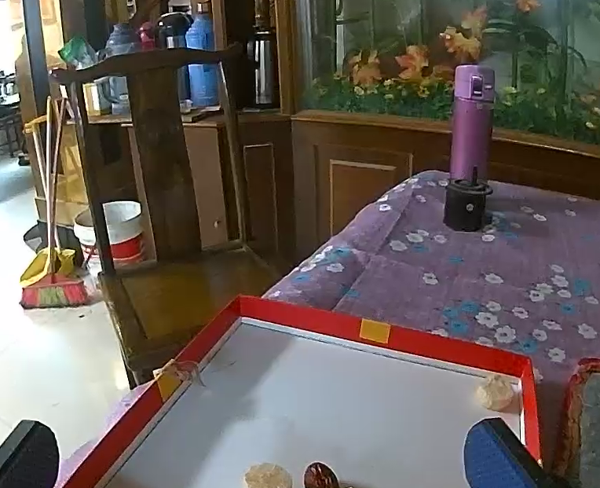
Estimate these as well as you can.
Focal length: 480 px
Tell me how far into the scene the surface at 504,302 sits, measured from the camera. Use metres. 0.49 metres
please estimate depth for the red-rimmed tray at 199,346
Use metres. 0.36 metres
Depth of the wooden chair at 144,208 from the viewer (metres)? 1.15 metres
